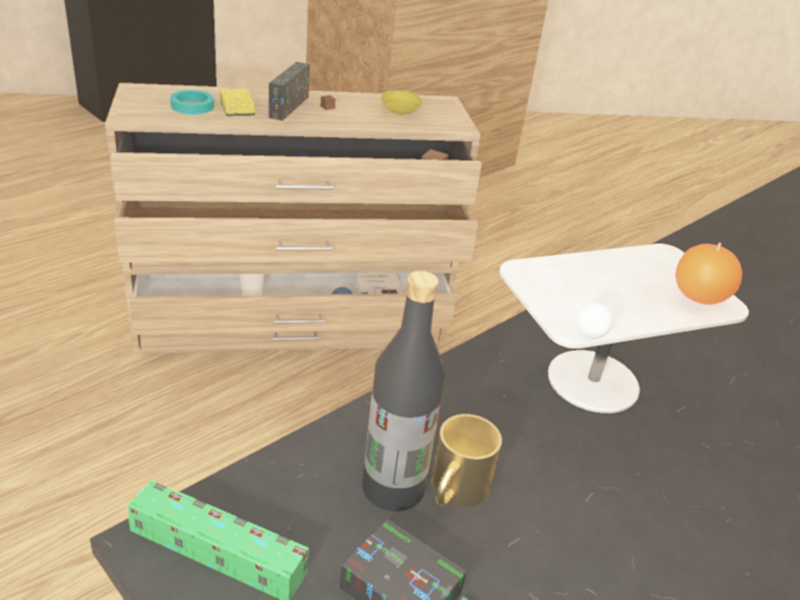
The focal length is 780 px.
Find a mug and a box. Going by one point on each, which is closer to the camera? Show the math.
Mug: at (464, 469), depth ≈ 88.7 cm
Box: at (219, 540), depth ≈ 79.9 cm
Compare the depths: 79.9 < 88.7
Answer: box
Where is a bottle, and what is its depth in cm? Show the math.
Pixel: (405, 404)
Opposite edges: (373, 387), (441, 394)
Apparent size = √((441 - 373)² + (394 - 387)²) = 68 px
True size ≈ 7.2 cm
Distance = focal length × true size / apparent size = 780 × 7.2 / 68 = 82.6 cm
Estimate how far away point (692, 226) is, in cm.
158.5
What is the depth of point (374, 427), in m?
0.85
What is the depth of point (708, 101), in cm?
420.5
